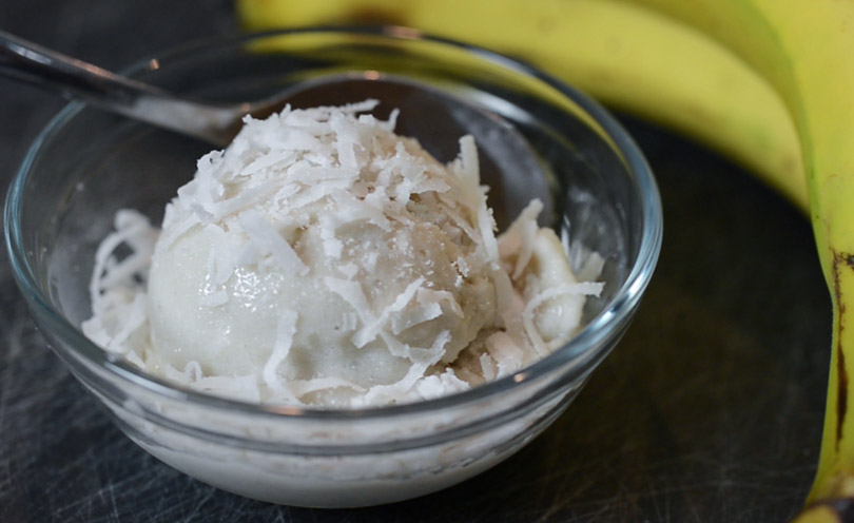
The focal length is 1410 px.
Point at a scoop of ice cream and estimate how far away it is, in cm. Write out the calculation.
Position in the image: (331, 270)
Endpoints: (95, 270), (597, 270)
Apparent size = 597 − 95 = 502 px
Actual size ≈ 8.0 cm
Distance = focal length × actual size / apparent size = 1410 × 8.0 / 502 = 22.5 cm
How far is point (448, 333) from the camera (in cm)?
22.3
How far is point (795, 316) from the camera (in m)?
0.278
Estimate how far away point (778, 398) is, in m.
0.261
